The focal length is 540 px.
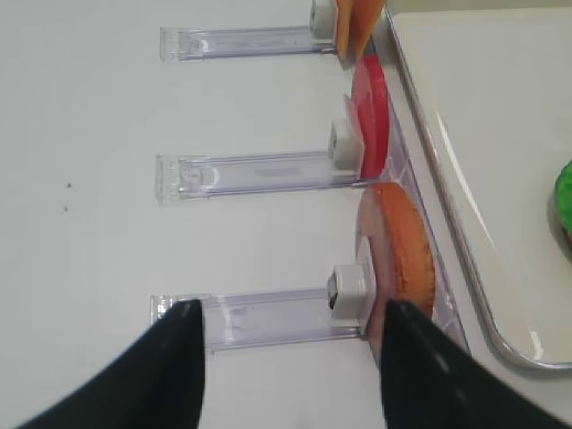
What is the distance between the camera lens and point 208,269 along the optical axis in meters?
0.353

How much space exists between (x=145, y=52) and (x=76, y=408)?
0.436 metres

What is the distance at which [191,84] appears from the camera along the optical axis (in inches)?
17.62

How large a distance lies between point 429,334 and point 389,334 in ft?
0.043

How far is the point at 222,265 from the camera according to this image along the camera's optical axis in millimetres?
356

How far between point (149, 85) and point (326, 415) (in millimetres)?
292

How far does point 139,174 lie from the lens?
1.293 feet

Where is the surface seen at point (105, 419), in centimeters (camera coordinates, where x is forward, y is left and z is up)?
(7.3, 2.4, -2.7)

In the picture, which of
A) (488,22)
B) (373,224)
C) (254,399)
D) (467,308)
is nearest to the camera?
(373,224)

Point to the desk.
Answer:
[70, 100]

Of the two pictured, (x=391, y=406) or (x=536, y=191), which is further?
(x=536, y=191)

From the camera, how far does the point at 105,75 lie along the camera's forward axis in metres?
0.451

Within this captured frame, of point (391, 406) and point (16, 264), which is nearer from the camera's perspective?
point (391, 406)

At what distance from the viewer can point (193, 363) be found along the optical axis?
108mm

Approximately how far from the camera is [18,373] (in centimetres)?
31.4

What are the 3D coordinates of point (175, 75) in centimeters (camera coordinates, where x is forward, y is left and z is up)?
(45.3, 9.3, 11.7)

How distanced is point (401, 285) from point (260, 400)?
0.115 meters

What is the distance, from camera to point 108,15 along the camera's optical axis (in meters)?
0.495
